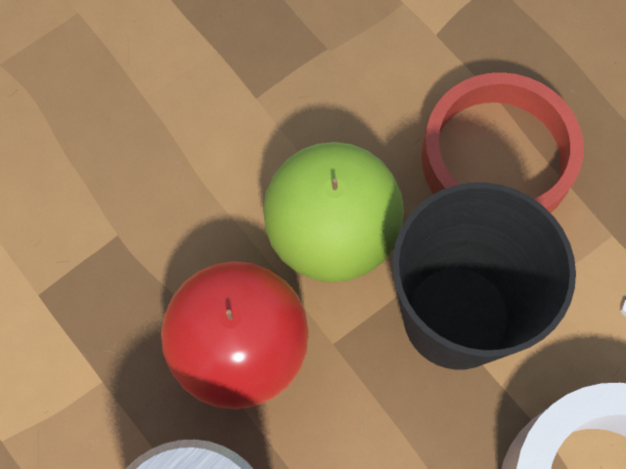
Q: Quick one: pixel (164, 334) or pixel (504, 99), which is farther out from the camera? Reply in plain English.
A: Depth comparison of pixel (504, 99) and pixel (164, 334): the farther is pixel (504, 99).
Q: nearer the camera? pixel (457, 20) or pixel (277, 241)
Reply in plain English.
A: Pixel (457, 20) and pixel (277, 241) differ in depth, and the closer of them is pixel (277, 241).
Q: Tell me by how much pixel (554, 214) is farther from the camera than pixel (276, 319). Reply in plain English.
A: The range offset of pixel (554, 214) beyond pixel (276, 319) is 8.9cm.
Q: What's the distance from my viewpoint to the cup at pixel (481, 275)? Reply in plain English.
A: Seen from the camera, the cup at pixel (481, 275) lies at a depth of 56.3cm.
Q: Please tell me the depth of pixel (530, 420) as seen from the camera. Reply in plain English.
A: Relative to the camera, pixel (530, 420) sits at a depth of 54.0cm.
